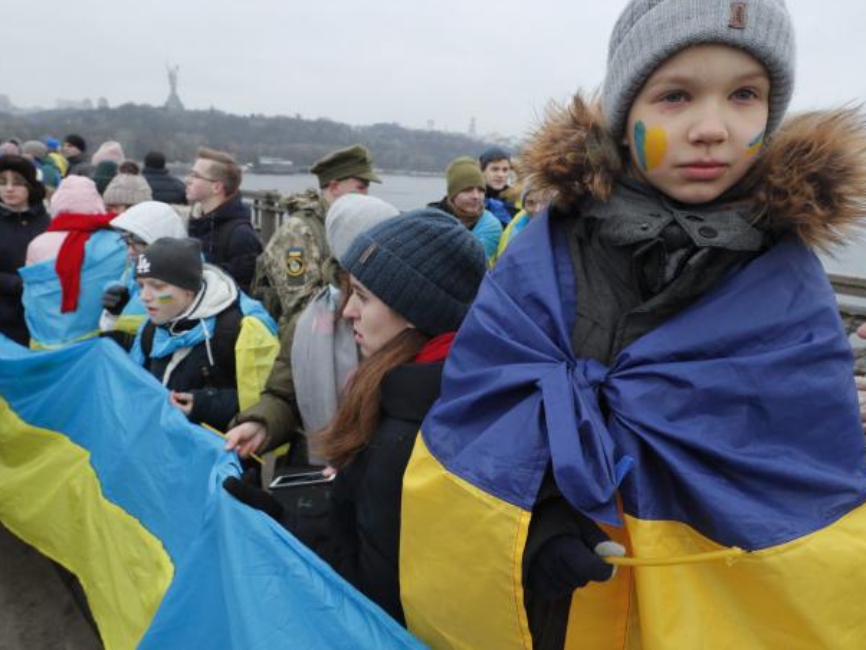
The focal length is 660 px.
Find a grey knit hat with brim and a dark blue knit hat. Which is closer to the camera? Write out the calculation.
Grey knit hat with brim: at (698, 23), depth: about 79.1 cm
Dark blue knit hat: at (420, 268), depth: about 111.3 cm
Compare the depths: 79.1 < 111.3
Closer to the camera: grey knit hat with brim
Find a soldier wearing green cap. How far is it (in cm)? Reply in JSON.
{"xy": [301, 269], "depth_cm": 215.3}
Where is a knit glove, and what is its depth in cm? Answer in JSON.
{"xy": [571, 561], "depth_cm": 70.5}
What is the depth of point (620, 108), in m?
0.88
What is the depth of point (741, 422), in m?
0.72
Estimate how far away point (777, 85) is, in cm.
84.0
